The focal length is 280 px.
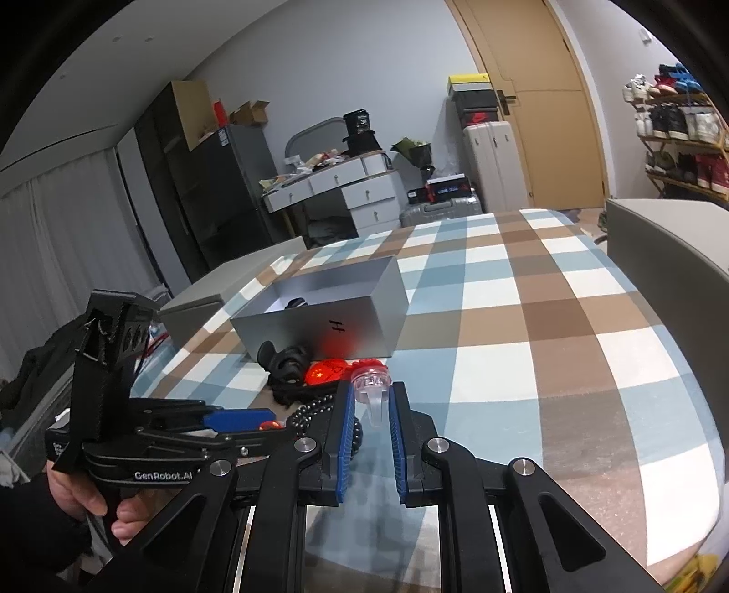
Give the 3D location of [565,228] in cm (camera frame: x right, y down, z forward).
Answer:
(34.3, -15.7, 39.6)

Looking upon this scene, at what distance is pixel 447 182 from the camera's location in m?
1.375

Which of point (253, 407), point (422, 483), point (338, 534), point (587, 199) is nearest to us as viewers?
point (422, 483)

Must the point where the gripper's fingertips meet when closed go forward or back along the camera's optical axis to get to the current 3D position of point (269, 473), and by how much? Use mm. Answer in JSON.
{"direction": "back", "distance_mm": 65}

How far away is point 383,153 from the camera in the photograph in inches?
66.54

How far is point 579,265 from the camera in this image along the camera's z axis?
0.284 meters

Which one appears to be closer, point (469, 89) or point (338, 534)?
point (338, 534)

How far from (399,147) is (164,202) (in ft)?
7.827

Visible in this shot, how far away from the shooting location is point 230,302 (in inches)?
21.70

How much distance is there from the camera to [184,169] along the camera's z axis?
1.907m

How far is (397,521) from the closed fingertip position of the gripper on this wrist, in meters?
0.078

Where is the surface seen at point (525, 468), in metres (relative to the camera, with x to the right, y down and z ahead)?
(0.043, 0.043, 0.063)

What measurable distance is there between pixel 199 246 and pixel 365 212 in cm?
174.1

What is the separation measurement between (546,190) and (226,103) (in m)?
3.037

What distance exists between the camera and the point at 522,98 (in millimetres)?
1417

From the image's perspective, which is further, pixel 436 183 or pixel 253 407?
pixel 436 183

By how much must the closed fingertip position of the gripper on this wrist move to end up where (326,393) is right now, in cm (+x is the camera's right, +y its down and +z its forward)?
(-4.0, 2.8, 9.8)

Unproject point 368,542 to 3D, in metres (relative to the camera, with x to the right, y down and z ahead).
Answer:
(-0.002, 0.123, 0.117)

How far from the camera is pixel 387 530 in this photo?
4.80 inches

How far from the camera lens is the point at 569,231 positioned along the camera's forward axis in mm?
375

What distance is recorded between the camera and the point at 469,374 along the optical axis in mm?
207

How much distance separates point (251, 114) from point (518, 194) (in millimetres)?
2200

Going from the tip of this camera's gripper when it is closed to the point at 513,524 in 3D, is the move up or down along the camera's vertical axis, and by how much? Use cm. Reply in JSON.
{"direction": "down", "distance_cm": 1.8}

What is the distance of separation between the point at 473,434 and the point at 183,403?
229 millimetres

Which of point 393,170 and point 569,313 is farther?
point 393,170

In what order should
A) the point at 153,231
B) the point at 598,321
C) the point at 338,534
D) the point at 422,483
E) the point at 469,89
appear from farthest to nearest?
the point at 153,231
the point at 469,89
the point at 598,321
the point at 338,534
the point at 422,483

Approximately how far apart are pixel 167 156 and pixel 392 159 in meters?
2.175
